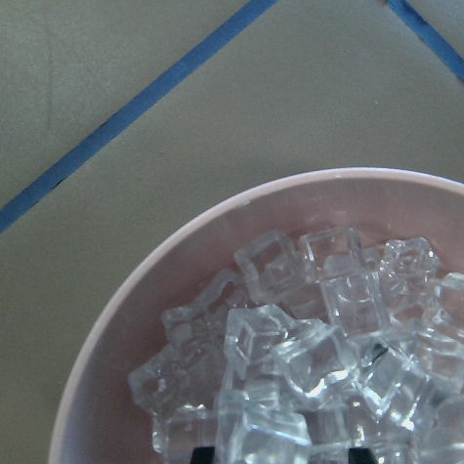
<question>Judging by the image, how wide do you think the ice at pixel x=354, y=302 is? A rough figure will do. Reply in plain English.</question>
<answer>1 in wide.</answer>
